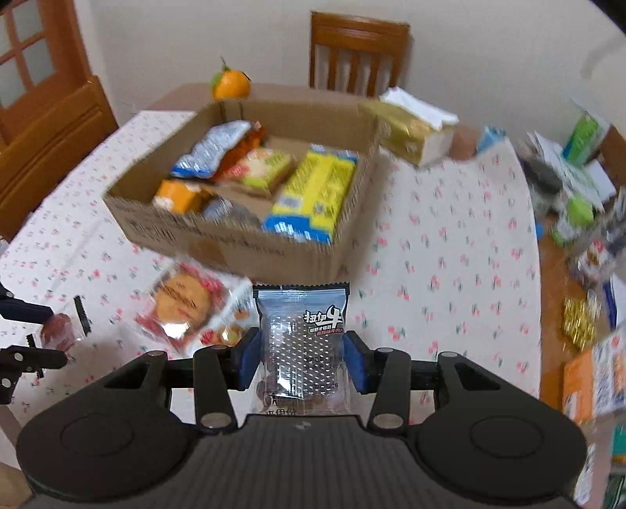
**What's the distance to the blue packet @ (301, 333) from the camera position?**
14.2 centimetres.

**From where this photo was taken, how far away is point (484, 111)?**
94.2 centimetres.

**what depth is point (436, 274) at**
29.5 centimetres.

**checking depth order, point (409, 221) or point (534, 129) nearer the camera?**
Point (409, 221).

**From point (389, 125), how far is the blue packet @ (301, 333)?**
37.1 centimetres.

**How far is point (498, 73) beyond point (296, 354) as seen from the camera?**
63.7 centimetres.

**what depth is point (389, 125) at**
38.7 centimetres.

